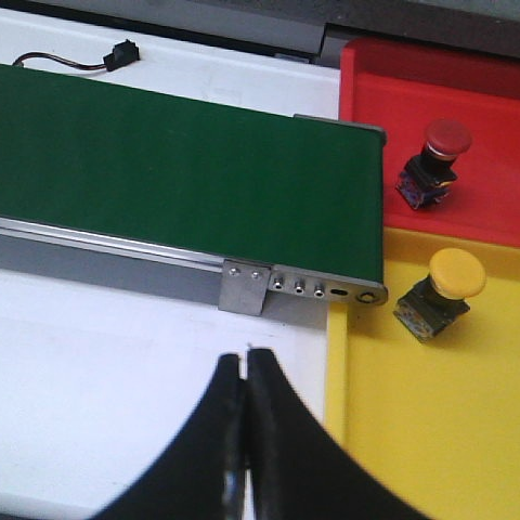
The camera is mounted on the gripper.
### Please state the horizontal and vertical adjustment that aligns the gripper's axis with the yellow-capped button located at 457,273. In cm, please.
right by 14.1 and down by 7.2

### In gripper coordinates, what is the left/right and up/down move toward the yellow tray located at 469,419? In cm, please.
right by 15.7 and down by 17.7

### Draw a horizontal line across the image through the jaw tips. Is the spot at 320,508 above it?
no

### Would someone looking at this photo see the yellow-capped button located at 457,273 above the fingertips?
yes

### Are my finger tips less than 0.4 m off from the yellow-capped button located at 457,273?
yes

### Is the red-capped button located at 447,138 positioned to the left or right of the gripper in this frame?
right

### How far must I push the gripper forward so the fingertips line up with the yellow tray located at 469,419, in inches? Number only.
8.6

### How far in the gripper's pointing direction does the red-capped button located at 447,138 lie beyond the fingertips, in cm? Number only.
34.0

